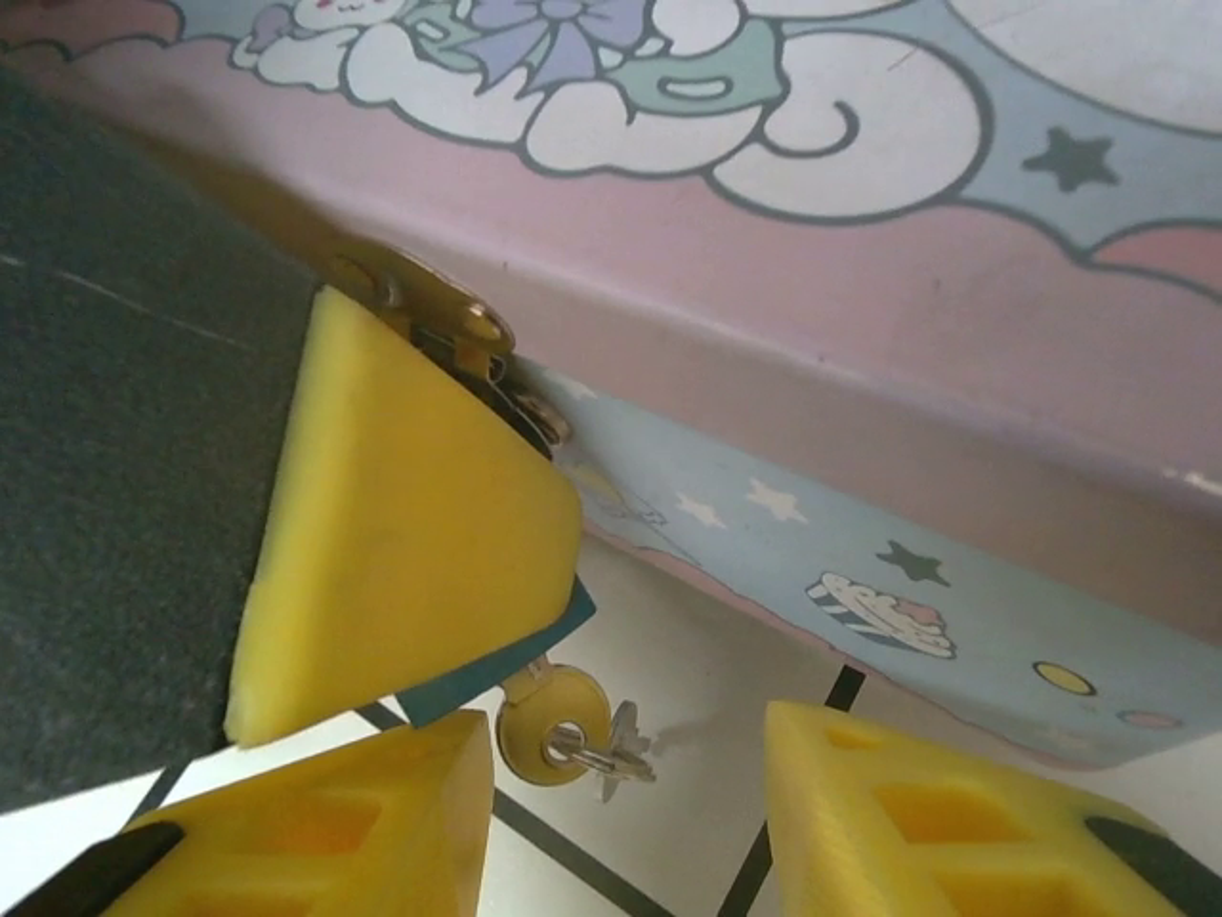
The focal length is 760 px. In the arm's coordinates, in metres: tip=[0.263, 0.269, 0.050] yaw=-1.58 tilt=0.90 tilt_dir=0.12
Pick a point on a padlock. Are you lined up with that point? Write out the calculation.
Padlock: pixel (554, 719)
Where the gripper would land if lowered vertically: (663, 761)
Gap right in the image ~ -0.009 m
Gap up in the image ~ 0.003 m
Image right, in the arm's axes = (cos(yaw), sin(yaw)) = (cos(-1.58), sin(-1.58)) = (-0.009, -1.000)
Image up, in the arm's axes = (-sin(yaw), cos(yaw)) = (1.000, -0.009)
Move = gap right * image right + gap up * image up = -0.009 * (-0.009, -1.000) + 0.003 * (1.000, -0.009) = (0.003, 0.009) m
New position = tip + move = (0.263, 0.269) + (0.003, 0.009) = (0.266, 0.278) m
Distance to move = sqrt(0.003**2 + 0.009**2) = 0.009 m
Lined up (within 0.02 m)? 0.009 < 0.02, so yes
